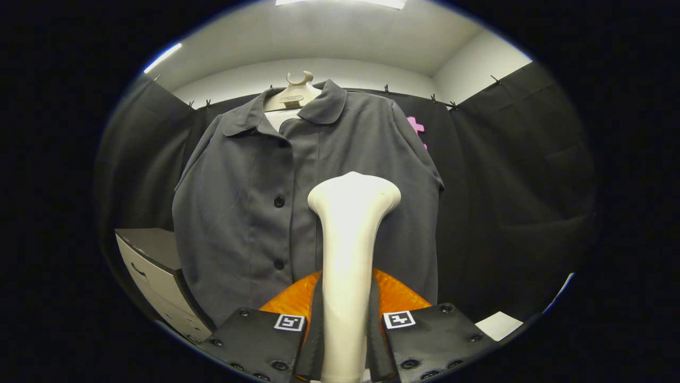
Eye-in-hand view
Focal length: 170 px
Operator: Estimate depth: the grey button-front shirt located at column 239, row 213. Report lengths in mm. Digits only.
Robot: 216
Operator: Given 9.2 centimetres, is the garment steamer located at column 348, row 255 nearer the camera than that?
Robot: no
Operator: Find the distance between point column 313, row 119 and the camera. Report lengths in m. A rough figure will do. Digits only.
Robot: 0.25
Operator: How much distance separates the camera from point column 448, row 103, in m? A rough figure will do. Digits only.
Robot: 1.06
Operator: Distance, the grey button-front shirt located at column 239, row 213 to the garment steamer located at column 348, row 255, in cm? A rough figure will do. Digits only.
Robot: 18
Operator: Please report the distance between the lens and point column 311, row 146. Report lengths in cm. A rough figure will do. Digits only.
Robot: 24
